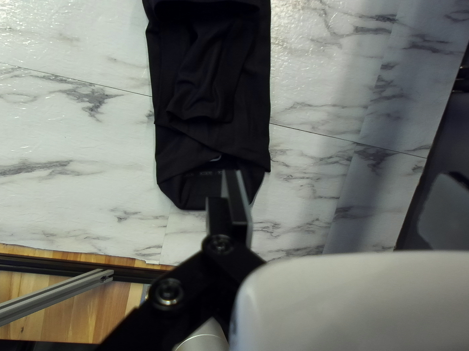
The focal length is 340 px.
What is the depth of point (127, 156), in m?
0.545
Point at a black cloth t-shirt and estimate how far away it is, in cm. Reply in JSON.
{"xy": [207, 34], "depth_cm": 47.8}
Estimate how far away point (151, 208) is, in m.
0.572
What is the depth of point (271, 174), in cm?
59.8
